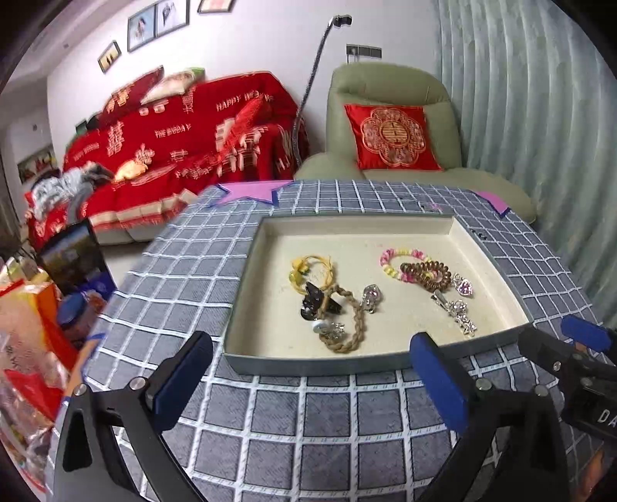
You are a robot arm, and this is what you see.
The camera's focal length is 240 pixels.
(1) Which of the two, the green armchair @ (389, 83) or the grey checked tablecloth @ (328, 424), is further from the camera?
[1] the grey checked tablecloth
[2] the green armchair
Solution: 2
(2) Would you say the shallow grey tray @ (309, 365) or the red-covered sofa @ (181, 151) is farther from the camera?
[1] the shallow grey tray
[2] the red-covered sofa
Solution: 2
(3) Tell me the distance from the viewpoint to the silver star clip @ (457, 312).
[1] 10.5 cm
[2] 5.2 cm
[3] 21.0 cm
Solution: 3
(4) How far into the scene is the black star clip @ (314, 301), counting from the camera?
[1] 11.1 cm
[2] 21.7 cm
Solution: 2
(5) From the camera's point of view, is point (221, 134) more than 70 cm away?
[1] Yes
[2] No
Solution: 1
